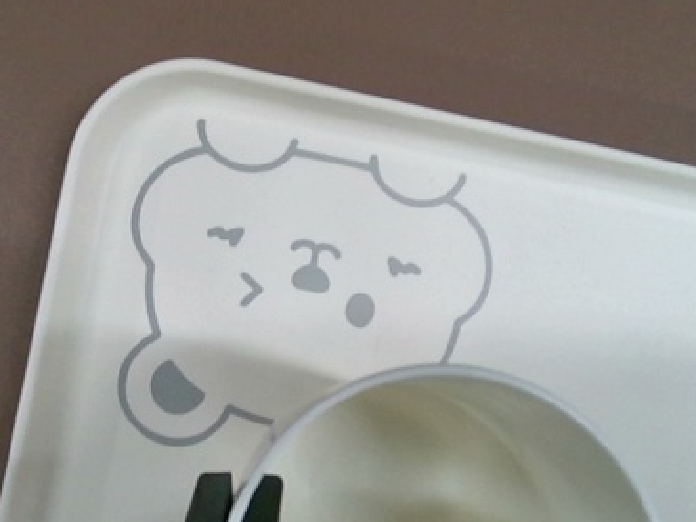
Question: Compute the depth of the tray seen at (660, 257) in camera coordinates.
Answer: Around 230 mm

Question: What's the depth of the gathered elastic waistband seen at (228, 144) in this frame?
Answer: No gathered elastic waistband in this image

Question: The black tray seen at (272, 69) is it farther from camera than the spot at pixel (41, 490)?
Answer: Not in this picture

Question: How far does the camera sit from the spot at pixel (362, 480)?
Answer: Around 202 mm

